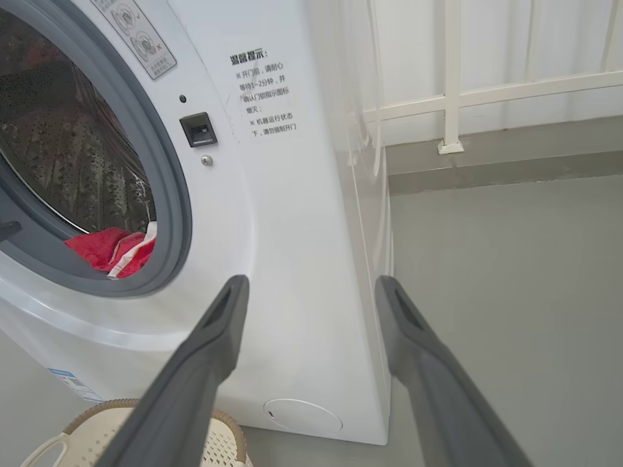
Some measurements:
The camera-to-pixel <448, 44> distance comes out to 72.4 cm.
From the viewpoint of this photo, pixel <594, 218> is 67.8 cm away.
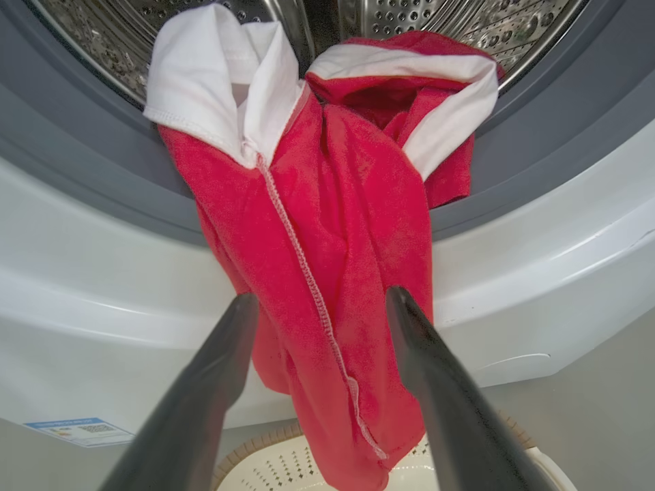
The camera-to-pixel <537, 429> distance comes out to 38.7 cm.
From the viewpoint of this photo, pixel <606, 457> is 36.8 cm away.
